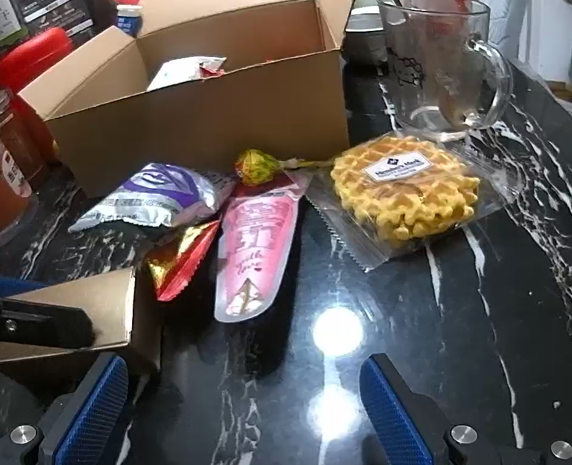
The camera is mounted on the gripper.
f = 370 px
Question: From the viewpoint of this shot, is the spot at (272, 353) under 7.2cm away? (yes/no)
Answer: No.

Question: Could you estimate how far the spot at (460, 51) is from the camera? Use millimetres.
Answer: 216mm.

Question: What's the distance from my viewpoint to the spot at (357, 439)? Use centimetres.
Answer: 13.6cm.

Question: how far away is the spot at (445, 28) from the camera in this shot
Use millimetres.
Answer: 206mm.

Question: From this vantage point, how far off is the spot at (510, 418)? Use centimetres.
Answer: 12.7cm.

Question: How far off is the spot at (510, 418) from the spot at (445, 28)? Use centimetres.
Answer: 22.8cm.

